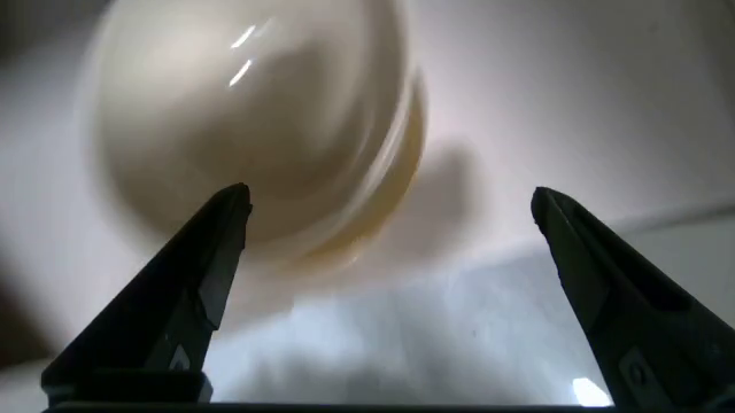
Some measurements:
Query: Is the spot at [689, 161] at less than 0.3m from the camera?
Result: Yes
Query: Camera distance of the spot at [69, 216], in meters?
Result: 0.25m
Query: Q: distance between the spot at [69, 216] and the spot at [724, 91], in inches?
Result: 14in
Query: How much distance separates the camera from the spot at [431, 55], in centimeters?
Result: 19cm
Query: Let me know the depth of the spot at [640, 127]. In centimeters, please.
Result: 16cm
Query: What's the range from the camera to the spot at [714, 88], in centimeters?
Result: 16cm
